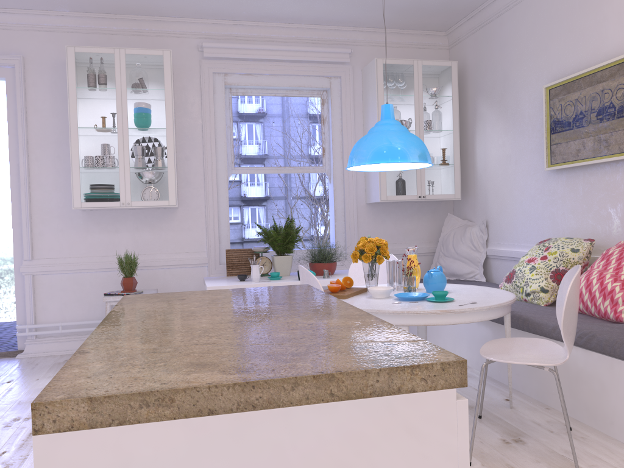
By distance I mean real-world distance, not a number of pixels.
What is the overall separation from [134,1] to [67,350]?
3.00 meters

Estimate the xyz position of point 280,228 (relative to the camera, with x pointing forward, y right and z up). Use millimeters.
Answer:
(4644, -275, 50)

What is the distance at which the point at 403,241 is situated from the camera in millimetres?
5423

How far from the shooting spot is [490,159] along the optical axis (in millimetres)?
4851

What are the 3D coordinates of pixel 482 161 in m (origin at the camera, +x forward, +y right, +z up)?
(4.98, 1.57, 0.67)

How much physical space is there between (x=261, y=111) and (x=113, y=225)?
5.74 ft

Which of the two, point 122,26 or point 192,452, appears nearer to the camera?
point 192,452

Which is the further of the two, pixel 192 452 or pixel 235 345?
pixel 235 345

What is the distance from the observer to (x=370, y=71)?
199 inches

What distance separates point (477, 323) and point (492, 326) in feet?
0.60

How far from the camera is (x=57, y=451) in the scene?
74 centimetres

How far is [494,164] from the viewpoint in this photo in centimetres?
479

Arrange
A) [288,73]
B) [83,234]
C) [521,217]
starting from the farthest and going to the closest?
1. [288,73]
2. [83,234]
3. [521,217]

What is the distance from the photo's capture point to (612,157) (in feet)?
11.1

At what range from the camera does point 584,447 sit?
2479mm

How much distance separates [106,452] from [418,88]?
4738mm

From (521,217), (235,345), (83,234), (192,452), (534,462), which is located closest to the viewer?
(192,452)

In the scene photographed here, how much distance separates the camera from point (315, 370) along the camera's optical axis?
0.85m

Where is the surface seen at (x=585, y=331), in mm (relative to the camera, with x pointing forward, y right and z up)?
(2712, 1375, -491)

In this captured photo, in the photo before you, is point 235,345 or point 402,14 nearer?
point 235,345

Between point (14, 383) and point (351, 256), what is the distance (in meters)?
2.56

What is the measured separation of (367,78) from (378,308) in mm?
3049

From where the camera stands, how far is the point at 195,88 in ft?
16.2
